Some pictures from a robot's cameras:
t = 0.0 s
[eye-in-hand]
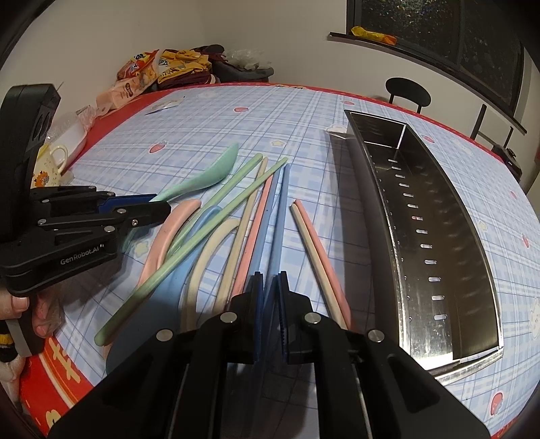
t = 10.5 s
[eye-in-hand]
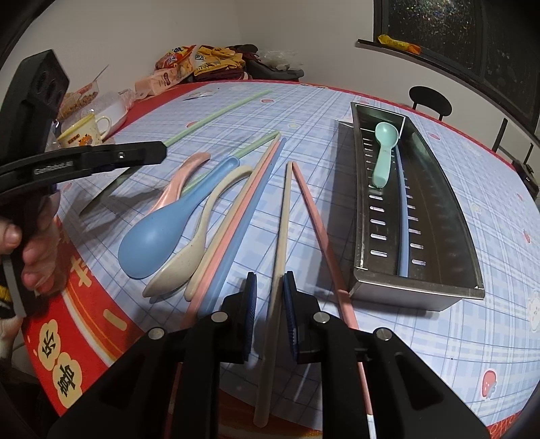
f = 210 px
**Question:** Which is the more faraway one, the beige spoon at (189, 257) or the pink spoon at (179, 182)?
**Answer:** pink spoon

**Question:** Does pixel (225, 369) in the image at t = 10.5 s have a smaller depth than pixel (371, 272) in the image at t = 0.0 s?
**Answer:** yep

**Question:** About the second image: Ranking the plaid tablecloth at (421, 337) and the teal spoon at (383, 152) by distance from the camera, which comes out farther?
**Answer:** teal spoon

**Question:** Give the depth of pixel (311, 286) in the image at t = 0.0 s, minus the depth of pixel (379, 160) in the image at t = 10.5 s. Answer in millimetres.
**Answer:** -60

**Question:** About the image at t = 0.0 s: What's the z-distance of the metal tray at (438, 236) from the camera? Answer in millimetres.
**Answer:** 147

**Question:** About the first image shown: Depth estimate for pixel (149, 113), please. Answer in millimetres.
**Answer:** 376

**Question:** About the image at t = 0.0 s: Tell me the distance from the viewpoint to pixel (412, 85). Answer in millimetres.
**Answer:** 645

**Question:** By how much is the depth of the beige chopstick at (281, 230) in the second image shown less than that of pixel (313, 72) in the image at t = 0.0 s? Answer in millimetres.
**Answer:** 774

